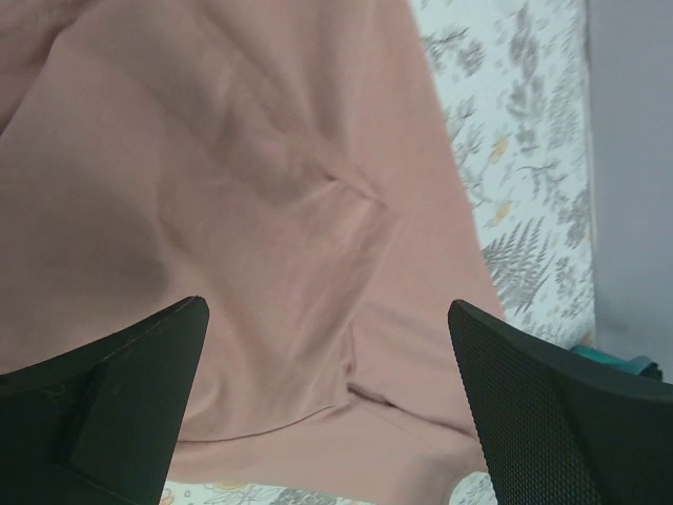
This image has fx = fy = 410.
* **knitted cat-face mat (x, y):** knitted cat-face mat not visible
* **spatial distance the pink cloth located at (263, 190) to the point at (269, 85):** 45 mm
